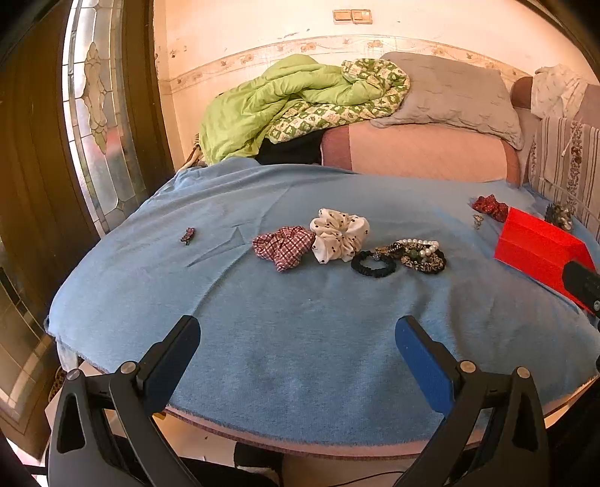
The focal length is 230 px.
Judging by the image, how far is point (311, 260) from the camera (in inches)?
12.51

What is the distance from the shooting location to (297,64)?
69.6 cm

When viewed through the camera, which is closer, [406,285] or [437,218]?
[406,285]

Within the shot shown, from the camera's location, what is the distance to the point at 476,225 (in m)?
0.371

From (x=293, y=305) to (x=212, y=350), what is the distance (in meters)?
0.100

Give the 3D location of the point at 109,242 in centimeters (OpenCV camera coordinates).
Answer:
(-43.8, -1.7, 40.3)

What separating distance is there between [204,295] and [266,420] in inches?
6.68

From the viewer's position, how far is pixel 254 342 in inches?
8.35

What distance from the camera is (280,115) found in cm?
75.5

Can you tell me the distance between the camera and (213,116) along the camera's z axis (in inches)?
30.50

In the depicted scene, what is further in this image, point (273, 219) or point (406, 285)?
point (273, 219)

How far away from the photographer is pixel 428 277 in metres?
0.261

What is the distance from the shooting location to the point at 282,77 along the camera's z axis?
2.220ft

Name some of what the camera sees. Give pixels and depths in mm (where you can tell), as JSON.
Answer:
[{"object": "white dotted scrunchie", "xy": [339, 234], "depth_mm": 295}, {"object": "small dark clip", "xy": [188, 236], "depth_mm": 389}, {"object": "black hair tie", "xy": [373, 264]}, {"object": "red checked scrunchie", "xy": [283, 245], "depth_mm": 296}, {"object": "blue cloth", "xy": [285, 360], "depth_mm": 196}, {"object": "stained-glass door", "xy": [98, 124]}]

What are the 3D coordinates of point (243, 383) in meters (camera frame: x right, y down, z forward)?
(-0.050, 0.120, 0.179)

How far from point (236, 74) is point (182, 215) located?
2.849 feet

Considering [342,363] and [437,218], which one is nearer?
[342,363]

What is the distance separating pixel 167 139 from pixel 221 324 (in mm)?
1244
